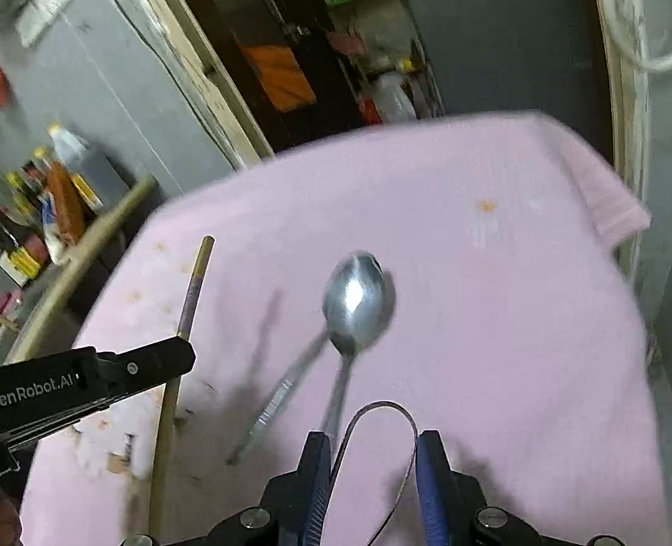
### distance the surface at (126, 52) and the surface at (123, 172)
approx. 29.2 cm

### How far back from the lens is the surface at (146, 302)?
approx. 34.7 cm

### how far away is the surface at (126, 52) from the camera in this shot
approx. 58.4 cm

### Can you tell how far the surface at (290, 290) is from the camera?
approx. 26.2 cm

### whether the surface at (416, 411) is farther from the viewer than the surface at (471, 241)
no

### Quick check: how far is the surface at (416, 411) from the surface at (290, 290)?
approx. 13.0 cm

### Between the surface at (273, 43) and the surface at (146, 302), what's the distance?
approx. 129.6 cm

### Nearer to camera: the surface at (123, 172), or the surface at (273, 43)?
the surface at (123, 172)

